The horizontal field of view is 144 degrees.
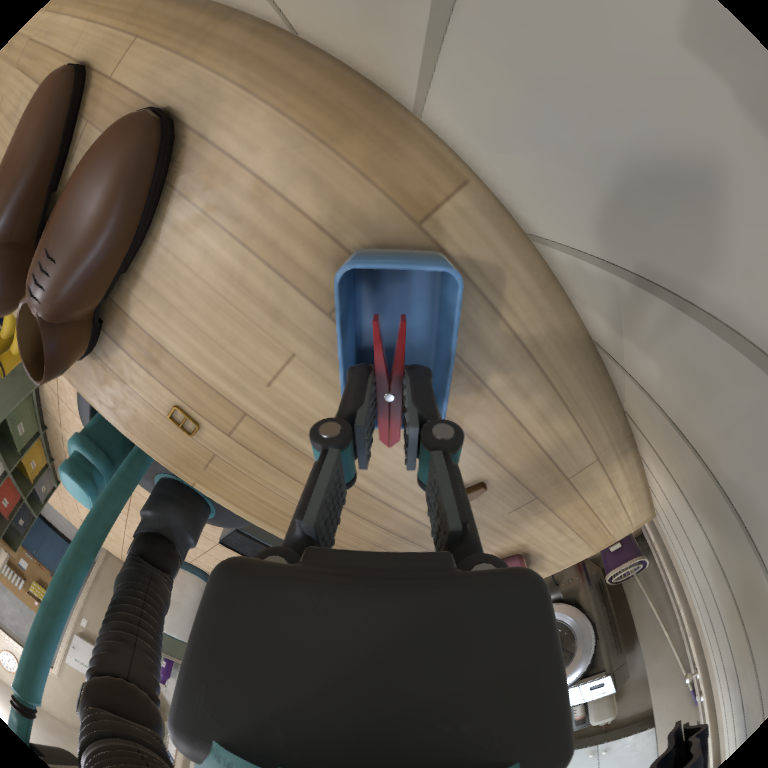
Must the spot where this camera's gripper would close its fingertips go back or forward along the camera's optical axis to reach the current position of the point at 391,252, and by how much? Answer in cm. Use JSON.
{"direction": "forward", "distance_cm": 2.5}

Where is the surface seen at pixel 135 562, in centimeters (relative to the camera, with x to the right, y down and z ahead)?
(-46.0, 33.0, 36.5)

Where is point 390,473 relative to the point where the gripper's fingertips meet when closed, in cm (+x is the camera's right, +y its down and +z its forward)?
(0.4, 7.8, 15.2)

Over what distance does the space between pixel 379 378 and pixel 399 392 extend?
12 mm

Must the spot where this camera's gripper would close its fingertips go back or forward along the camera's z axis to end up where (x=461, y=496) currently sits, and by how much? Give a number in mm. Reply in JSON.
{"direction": "back", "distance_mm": 57}

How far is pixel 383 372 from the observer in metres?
0.137

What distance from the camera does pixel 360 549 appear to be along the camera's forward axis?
1.262 ft

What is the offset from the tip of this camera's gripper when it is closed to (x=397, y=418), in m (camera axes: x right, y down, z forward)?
(0.004, 0.008, 0.015)

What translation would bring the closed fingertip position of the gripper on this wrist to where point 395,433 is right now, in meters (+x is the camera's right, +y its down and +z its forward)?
(0.004, 0.017, 0.020)

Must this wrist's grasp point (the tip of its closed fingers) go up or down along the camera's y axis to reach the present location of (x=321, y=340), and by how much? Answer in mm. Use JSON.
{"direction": "up", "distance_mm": 40}

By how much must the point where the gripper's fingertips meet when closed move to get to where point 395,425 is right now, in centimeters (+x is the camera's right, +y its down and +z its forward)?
(0.4, 1.2, 1.7)

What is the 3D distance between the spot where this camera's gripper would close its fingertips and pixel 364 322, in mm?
84

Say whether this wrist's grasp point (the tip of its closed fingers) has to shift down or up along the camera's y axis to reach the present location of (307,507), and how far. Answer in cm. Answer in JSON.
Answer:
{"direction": "down", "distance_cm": 2.5}

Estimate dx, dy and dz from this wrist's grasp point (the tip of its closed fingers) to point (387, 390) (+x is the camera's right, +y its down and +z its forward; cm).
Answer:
(-0.1, -0.6, 0.6)

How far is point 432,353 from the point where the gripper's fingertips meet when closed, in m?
0.087

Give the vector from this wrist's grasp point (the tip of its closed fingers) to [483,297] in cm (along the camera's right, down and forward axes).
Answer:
(6.4, -6.6, 5.4)

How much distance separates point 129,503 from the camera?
4.694ft

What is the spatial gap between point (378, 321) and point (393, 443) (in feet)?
0.221

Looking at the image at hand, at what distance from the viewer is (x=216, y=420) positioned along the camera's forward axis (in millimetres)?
263
